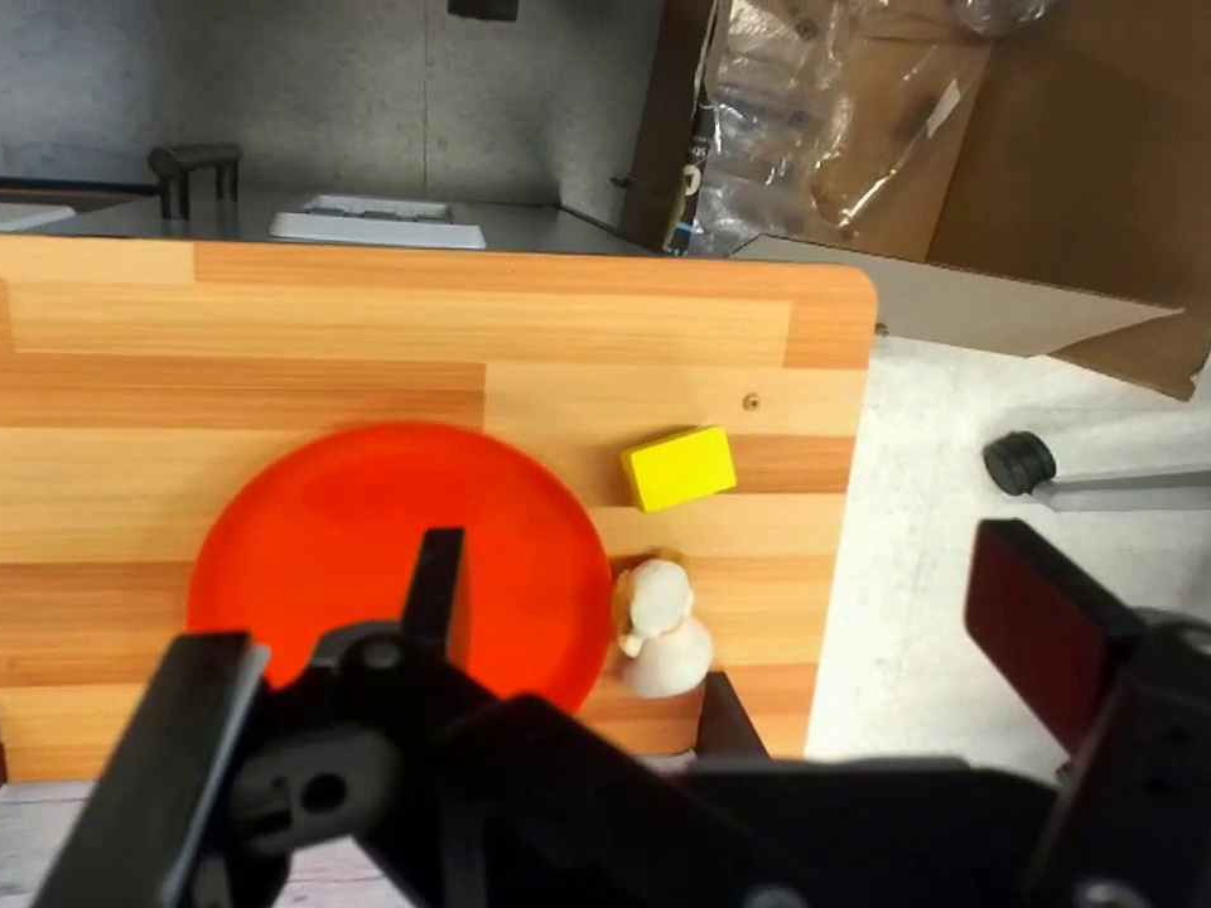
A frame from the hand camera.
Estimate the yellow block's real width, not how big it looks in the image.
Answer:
It's about 3.2 cm across.
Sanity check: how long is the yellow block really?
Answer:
I'd put the yellow block at 4.8 cm.
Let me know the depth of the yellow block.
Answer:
It's 40.8 cm away.
